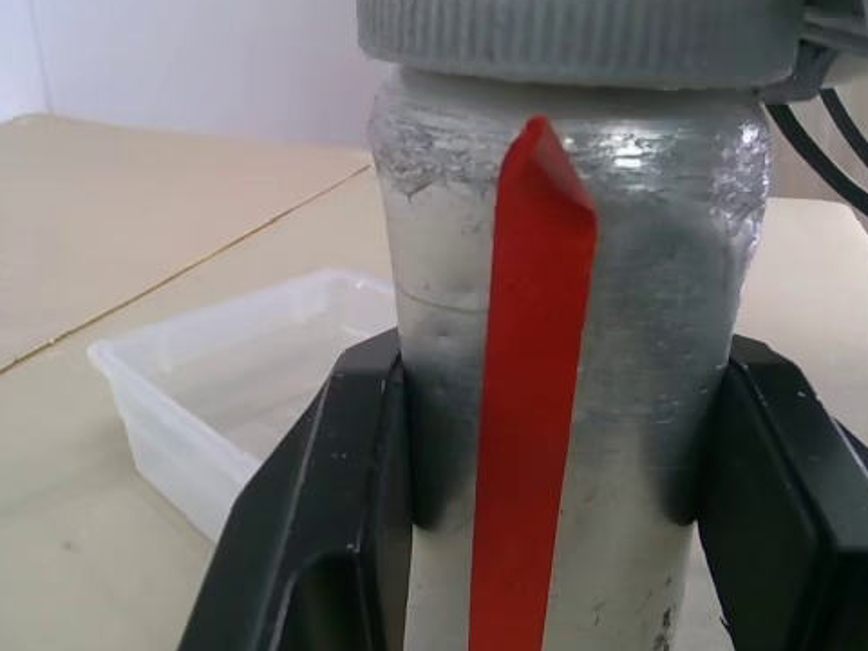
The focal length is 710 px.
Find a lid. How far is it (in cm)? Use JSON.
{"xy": [574, 22], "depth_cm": 6.1}
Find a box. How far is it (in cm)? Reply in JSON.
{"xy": [232, 391], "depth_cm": 26.6}
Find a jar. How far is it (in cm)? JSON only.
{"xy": [566, 416], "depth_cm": 7.0}
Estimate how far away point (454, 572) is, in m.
0.09
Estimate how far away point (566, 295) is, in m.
0.07
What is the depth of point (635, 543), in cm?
8.2
